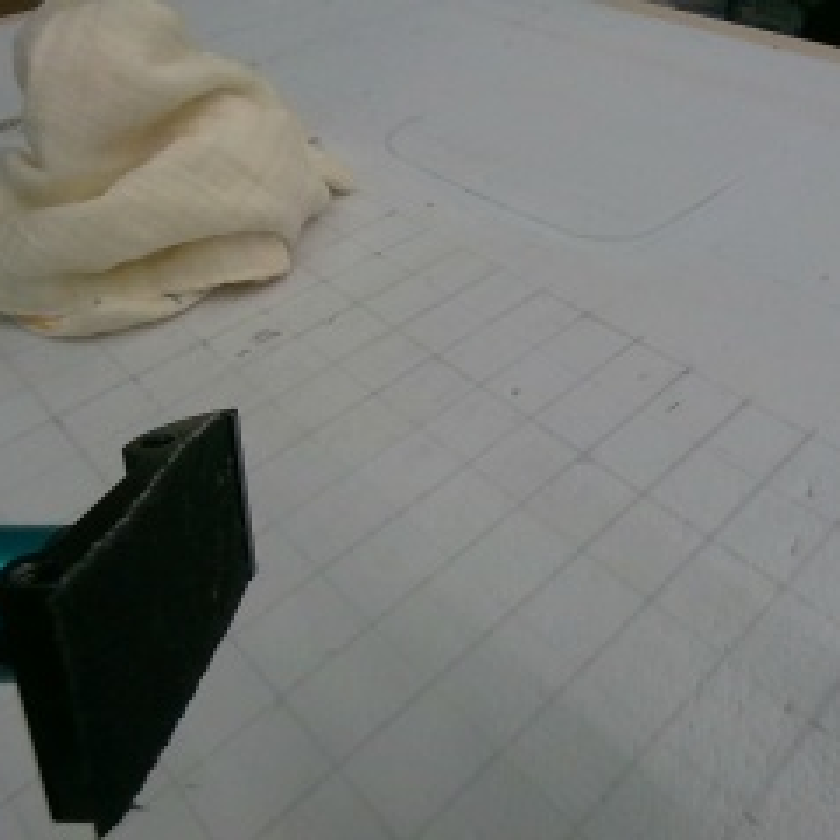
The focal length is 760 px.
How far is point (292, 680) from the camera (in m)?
0.156
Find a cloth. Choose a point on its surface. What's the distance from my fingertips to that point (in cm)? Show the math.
Where the fingertips would meet: pixel (538, 463), depth ≈ 11.2 cm
Cloth: pixel (134, 180), depth ≈ 23.2 cm
Forward = object depth − fingertip depth = 23.2 − 11.2 = 12.0 cm
Right of the fingertips ≈ -11.4 cm
Down from the fingertips ≈ -8.0 cm
Total distance = √(forward² + right² + down²) = √(12.0² + (-11.4)² + (-8.0)²) = 18.4 cm
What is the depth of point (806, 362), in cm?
22.4
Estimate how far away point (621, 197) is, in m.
0.300
